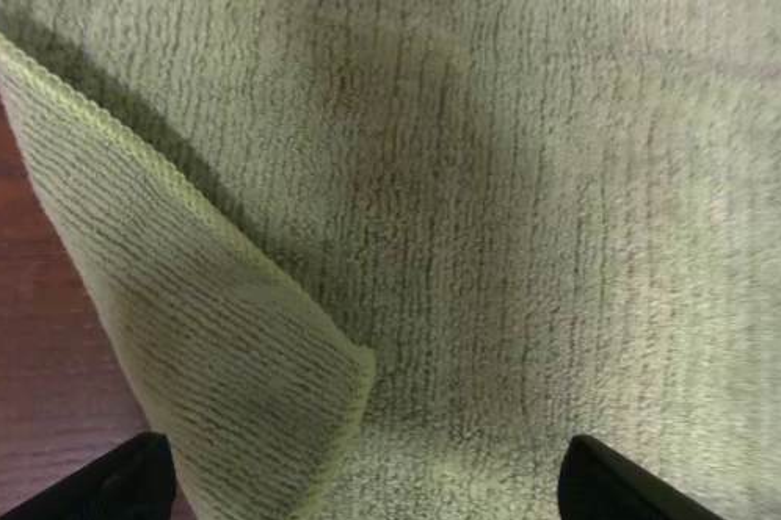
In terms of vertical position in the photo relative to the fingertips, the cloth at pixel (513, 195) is further up.
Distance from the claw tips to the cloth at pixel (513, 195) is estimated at 93 millimetres.
